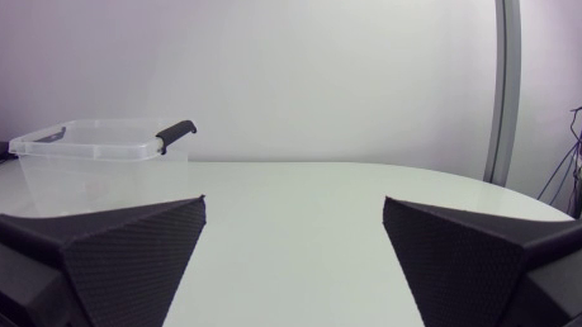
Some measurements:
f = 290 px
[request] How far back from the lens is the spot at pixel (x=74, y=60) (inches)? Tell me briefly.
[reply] 27.5 inches.
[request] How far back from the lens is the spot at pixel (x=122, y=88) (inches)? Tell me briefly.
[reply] 29.1 inches.
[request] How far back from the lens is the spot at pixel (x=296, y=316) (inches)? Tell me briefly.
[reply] 11.3 inches.
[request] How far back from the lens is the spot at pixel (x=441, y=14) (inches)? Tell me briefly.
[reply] 27.1 inches.
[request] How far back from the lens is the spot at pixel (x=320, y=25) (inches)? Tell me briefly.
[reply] 27.6 inches.
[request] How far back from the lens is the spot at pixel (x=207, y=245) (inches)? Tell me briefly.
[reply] 16.4 inches.
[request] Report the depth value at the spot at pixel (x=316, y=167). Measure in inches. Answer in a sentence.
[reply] I'd estimate 29.7 inches.
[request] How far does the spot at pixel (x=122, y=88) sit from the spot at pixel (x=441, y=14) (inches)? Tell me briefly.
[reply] ~38.8 inches
